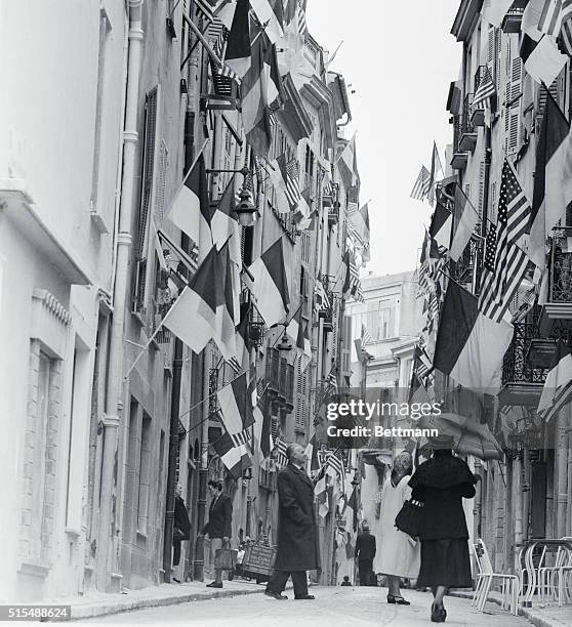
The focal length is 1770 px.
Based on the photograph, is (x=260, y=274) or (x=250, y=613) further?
(x=260, y=274)

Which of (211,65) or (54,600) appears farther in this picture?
(211,65)

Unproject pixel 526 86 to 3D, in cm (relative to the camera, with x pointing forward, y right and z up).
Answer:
(3959, 538, 508)

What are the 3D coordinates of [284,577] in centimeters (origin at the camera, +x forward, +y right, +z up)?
(2150, -2, -321)

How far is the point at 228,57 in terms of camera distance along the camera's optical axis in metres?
23.8

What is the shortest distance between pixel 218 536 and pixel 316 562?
9021 millimetres

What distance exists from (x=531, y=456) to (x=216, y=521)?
1072 centimetres

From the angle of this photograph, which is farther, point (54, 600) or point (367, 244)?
point (367, 244)

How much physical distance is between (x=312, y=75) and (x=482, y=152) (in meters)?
21.9

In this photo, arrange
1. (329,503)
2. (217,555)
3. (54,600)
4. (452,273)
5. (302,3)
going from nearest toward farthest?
(54,600) < (217,555) < (302,3) < (452,273) < (329,503)

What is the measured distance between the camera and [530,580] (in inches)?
886

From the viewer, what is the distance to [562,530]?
33.2 meters

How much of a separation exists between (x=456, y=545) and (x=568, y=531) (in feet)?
52.4

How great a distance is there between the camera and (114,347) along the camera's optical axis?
20781 millimetres

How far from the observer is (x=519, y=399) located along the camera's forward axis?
36219 millimetres

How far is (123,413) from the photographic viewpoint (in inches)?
850

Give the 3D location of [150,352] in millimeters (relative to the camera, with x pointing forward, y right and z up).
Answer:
(25141, -1930, -561)

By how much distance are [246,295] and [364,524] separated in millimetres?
10311

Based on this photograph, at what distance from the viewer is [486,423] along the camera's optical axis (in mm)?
39219

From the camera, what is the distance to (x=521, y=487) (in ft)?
133

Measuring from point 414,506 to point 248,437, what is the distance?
10201 mm

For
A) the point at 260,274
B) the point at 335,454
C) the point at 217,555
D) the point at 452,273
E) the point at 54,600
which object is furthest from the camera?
the point at 335,454

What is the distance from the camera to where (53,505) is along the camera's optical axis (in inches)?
624
